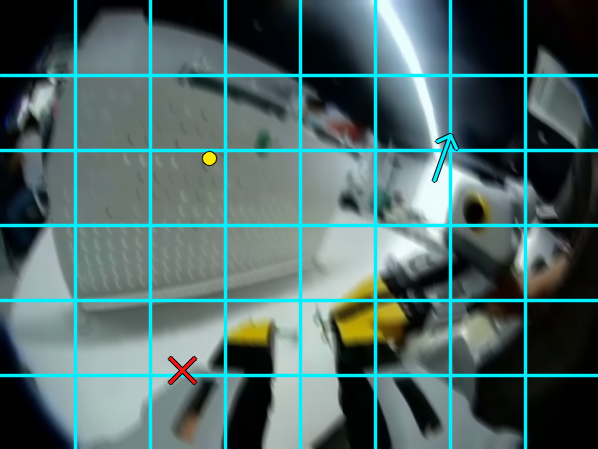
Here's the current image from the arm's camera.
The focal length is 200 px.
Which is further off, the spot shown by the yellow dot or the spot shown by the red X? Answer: the spot shown by the yellow dot
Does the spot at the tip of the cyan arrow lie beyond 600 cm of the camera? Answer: no
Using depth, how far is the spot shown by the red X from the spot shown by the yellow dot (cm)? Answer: 33.0 cm
